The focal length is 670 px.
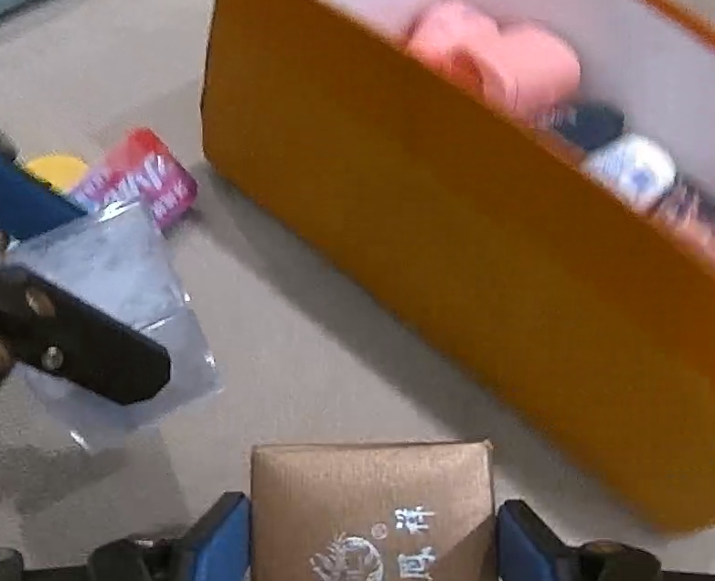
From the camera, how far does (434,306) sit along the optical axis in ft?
0.908

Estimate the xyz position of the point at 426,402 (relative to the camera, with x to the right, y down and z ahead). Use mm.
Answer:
(28, 45, 281)

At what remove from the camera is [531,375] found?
0.262m

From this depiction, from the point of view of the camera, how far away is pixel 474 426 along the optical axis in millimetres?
278

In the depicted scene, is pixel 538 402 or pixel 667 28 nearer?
pixel 538 402

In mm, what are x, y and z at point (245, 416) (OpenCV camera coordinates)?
(-43, 48, 261)

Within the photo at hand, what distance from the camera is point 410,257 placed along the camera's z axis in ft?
0.887

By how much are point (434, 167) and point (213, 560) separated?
170 mm

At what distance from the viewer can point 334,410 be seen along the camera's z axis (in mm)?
270

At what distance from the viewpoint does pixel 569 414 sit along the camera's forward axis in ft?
0.849

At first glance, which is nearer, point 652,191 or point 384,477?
point 384,477

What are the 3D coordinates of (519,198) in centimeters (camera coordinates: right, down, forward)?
(5.2, -3.1, 22.1)

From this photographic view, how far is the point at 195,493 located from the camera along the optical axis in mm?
239

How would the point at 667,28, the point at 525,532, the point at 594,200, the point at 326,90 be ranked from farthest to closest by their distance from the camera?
1. the point at 667,28
2. the point at 326,90
3. the point at 594,200
4. the point at 525,532

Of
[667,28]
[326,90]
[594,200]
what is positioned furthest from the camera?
[667,28]

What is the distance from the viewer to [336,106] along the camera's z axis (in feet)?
0.817

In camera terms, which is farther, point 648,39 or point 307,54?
point 648,39

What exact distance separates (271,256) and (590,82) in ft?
0.732

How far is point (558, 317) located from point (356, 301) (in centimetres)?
9.8

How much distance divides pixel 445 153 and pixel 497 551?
14.6 cm

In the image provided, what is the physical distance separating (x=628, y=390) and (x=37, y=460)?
0.223m

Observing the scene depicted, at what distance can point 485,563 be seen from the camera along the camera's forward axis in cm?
11.9

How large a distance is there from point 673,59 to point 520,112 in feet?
0.325
